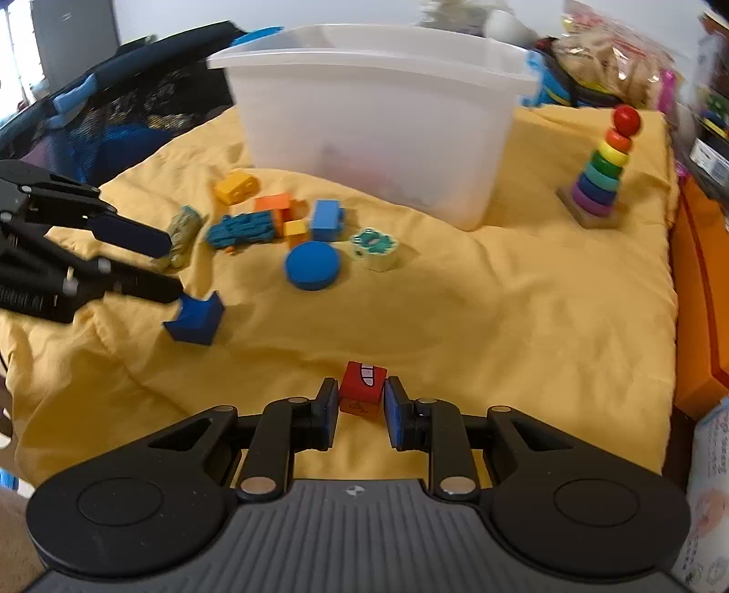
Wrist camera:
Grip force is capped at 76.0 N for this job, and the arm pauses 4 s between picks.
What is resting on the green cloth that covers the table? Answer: The cloth is yellow, not green; toy blocks rest on it.
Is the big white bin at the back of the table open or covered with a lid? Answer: The white bin is open at the top, with no lid on it.
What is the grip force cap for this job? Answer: The grip force is capped at 76.0 N.
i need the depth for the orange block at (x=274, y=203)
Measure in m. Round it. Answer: 0.24 meters
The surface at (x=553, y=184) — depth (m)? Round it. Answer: 0.29 meters
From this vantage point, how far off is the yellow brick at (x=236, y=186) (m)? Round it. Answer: 0.26 meters
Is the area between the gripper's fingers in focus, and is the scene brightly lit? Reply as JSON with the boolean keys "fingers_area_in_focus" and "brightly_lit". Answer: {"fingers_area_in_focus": true, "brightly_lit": true}
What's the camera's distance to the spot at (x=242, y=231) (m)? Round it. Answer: 0.23 meters
